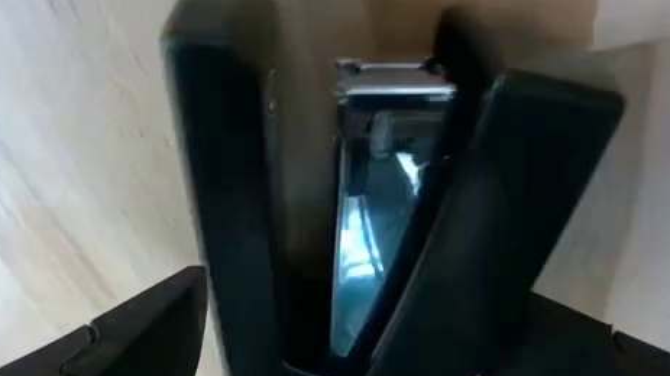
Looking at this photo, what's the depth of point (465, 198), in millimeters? 63 millimeters.
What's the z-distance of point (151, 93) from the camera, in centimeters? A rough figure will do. 9 centimeters.
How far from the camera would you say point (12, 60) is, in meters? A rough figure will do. 0.09 meters.
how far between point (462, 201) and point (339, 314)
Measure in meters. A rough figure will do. 0.03 meters.
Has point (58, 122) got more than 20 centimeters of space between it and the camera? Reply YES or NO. NO.
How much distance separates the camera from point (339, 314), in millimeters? 83 millimeters.
